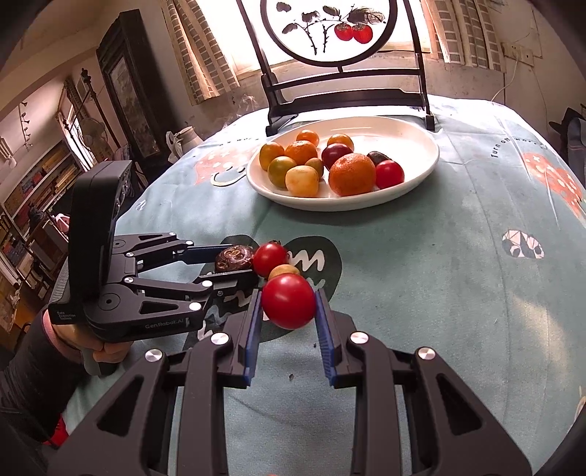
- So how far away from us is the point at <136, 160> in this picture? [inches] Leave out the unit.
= 61.6
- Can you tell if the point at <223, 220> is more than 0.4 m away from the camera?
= No.
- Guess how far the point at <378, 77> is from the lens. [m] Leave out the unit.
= 0.779
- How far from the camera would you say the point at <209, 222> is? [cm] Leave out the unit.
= 28.4
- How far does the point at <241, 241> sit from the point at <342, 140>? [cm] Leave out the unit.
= 18.0
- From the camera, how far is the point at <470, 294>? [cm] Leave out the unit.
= 12.1
